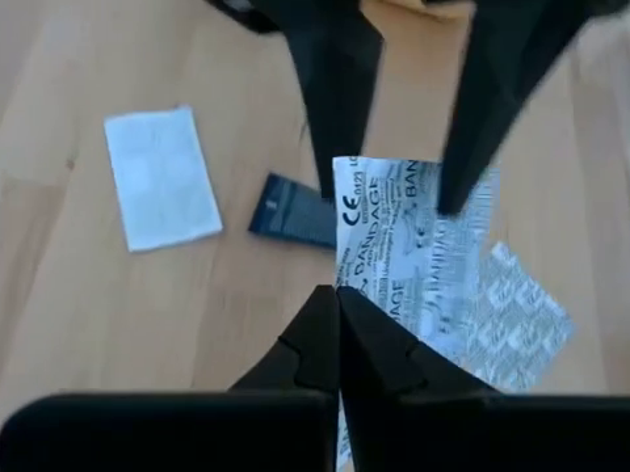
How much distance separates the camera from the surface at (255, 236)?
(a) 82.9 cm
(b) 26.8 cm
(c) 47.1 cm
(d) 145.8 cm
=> (b)
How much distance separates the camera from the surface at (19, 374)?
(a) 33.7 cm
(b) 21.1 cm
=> (b)
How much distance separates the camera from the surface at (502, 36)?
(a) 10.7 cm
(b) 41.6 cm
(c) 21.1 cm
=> (a)
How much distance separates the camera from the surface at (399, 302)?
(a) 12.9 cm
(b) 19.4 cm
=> (a)
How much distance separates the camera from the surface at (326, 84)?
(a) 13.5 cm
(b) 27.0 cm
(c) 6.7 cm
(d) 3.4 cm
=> (a)
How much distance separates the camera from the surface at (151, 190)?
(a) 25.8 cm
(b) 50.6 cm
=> (a)
